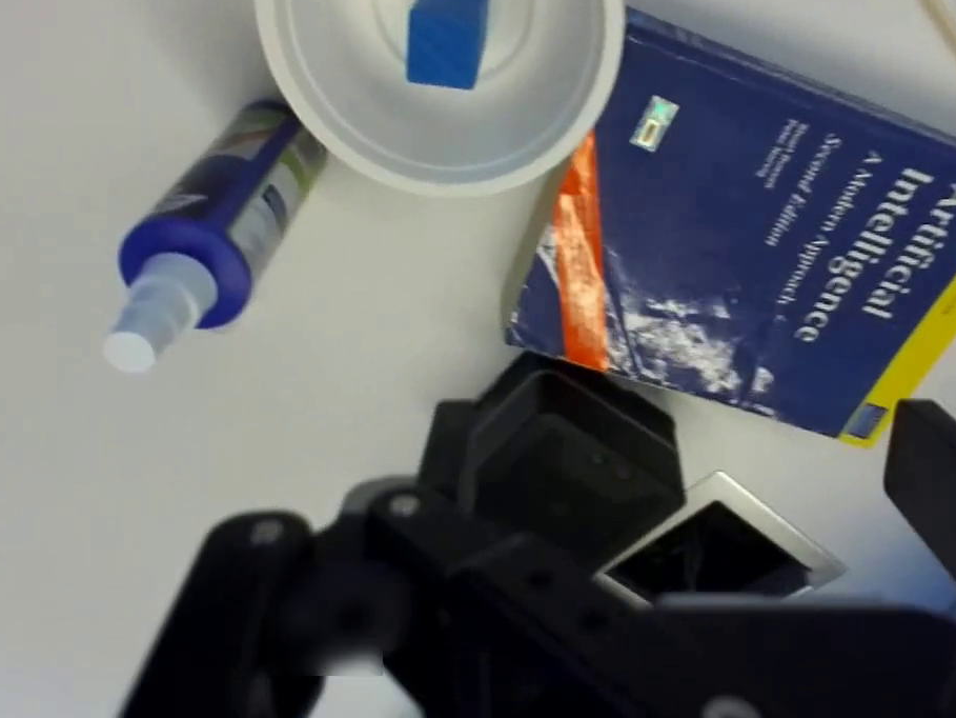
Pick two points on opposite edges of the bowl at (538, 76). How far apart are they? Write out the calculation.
Physical size: about 15.4 cm
Edge pixels: (275, 77), (614, 77)
Size in pixels = 614 - 275 = 339 px
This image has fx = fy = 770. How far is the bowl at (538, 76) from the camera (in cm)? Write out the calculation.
Distance = focal length * physical size / size in pixels = 770 * 15.4 / 339 = 35.0 cm
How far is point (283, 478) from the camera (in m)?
0.578
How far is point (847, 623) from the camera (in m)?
0.093
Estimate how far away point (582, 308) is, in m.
0.431
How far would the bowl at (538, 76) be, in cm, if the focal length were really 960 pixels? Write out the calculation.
Distance = focal length * physical size / size in pixels = 960 * 15.4 / 339 = 43.6 cm
